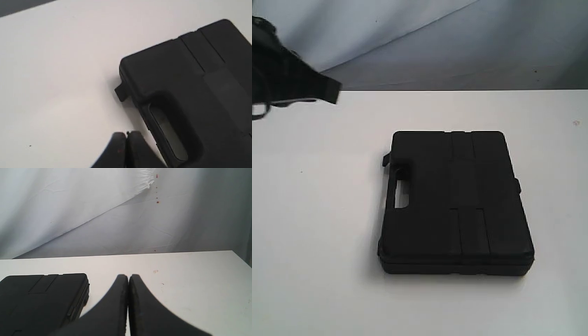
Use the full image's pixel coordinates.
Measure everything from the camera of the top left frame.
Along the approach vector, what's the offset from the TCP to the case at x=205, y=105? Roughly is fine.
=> 21cm
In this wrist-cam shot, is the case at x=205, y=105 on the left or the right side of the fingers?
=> Right
